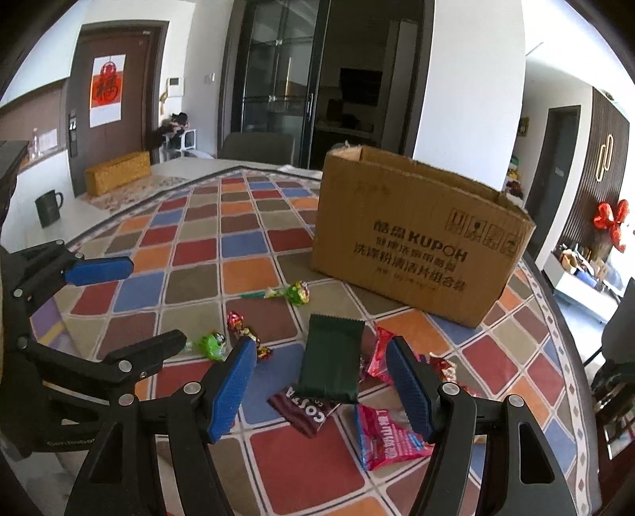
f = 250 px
In the camera's frame, with x right, y down, z forward, what is the (x, y, z) position of the Costa sachet in millimeters?
Answer:
[-13, 105, 163]
Tell me the coordinates of the slick green packet in the camera's frame of reference, where the axes are x right, y down, z forward, in millimeters.
Answer:
[9, 73, 188]
